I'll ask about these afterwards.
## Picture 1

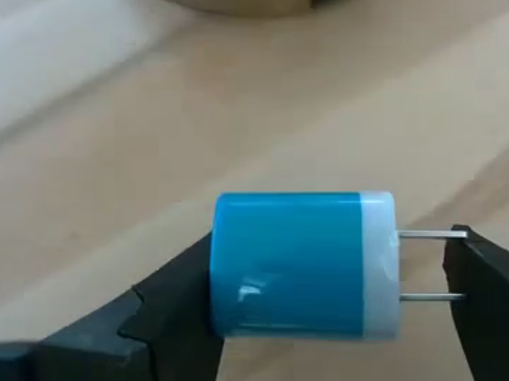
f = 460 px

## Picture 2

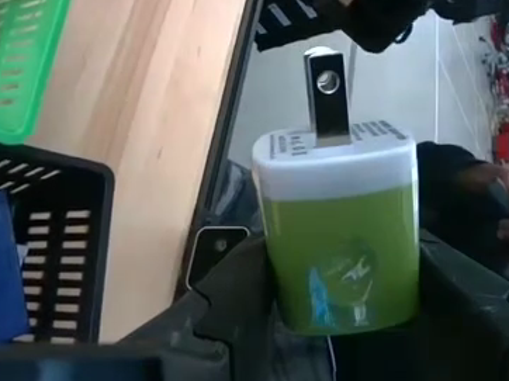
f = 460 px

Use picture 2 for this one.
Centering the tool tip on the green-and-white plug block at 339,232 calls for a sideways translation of 0.3 cm left.
